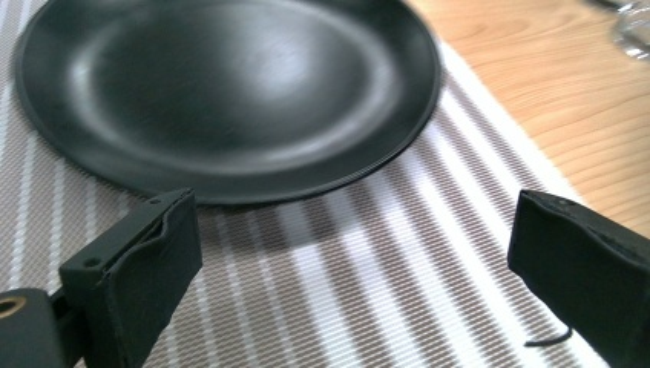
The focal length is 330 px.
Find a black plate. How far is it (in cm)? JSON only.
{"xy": [249, 100], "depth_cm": 18.2}
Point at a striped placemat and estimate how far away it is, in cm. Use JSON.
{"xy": [354, 278], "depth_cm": 13.7}
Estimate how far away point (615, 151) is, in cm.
19.4
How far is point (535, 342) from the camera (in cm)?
12.9
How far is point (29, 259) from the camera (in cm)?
12.9
